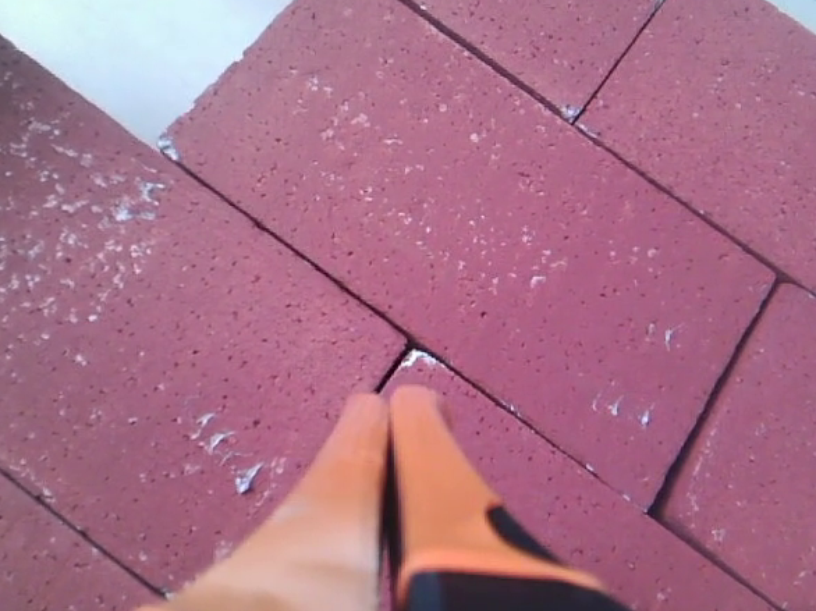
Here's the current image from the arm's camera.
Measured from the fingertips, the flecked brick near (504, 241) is 6.7 inches away.
